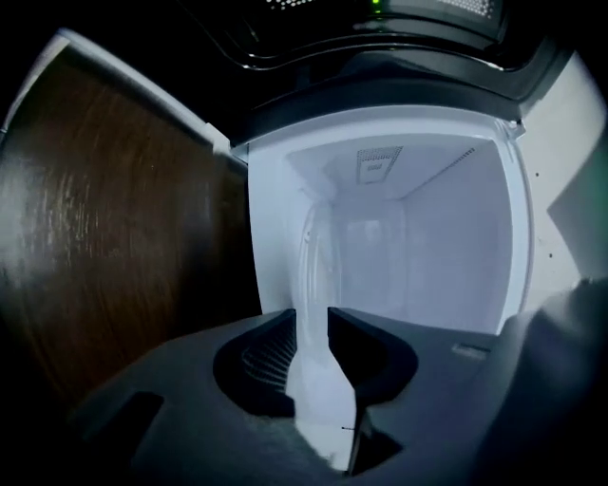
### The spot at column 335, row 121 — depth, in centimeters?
8.6 cm

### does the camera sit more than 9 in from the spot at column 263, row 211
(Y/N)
N

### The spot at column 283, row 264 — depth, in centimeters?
11.0 cm

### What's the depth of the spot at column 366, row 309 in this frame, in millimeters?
259 mm

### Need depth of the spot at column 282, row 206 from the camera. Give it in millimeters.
104 mm

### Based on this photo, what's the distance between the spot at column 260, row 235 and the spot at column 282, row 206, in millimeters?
28 mm

